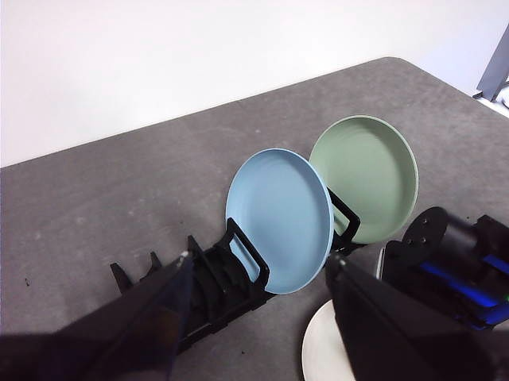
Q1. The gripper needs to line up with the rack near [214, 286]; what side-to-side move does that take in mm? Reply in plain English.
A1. The arm's lateral step to align the jaws with the rack is 67 mm to the left.

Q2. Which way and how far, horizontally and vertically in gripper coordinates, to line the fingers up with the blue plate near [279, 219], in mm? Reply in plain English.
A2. To center the blue plate near [279, 219] on the tool axis, the gripper moves 28 mm to the right and 154 mm down.

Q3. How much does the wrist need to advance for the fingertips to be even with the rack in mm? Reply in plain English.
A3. Only counting the approach direction, the rack is forward of the fingertip plane by 328 mm.

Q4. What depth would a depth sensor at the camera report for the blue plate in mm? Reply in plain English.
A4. The distance between the camera and the blue plate comes out to 532 mm.

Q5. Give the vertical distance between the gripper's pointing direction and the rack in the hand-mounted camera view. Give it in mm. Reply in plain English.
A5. Viewed through the wrist-mounted camera, the rack is displaced vertically from the gripper's boresight by 241 mm down.

